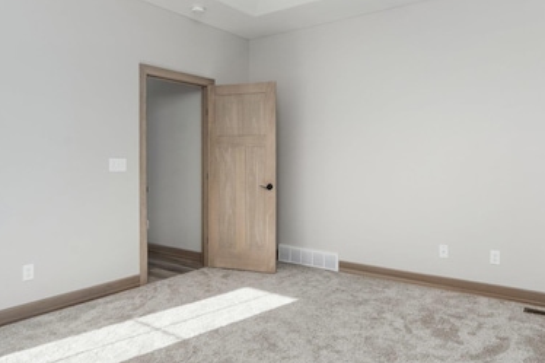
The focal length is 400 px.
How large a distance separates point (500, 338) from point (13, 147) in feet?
12.5

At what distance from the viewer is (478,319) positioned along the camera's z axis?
3166mm

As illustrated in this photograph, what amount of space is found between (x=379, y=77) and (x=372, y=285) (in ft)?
7.06

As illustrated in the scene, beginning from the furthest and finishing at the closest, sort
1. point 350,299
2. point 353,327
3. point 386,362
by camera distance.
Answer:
point 350,299, point 353,327, point 386,362

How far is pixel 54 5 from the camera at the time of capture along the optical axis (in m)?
3.30

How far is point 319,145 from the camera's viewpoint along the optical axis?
473 centimetres

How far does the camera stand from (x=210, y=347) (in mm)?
2728

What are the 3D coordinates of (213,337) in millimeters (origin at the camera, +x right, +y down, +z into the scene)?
(-407, 1075, 2882)

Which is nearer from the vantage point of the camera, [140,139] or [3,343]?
[3,343]

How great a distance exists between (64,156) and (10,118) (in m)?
0.51

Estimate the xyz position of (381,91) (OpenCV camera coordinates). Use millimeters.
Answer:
(1164, -974, 4257)

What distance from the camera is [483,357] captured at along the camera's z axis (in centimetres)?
256

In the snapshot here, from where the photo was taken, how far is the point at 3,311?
3.11 metres

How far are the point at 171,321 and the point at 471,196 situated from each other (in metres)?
2.87

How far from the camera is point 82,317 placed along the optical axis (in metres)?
3.30

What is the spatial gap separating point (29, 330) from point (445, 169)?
375 cm

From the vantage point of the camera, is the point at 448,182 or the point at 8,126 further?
the point at 448,182

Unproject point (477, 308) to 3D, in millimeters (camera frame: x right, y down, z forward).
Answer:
(1710, 1049, 3412)

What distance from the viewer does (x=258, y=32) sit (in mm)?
5016

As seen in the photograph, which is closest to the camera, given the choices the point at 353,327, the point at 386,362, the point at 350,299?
the point at 386,362

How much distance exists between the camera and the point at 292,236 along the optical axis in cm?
501

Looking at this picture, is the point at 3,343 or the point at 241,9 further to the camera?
the point at 241,9

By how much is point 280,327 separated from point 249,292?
34.8 inches
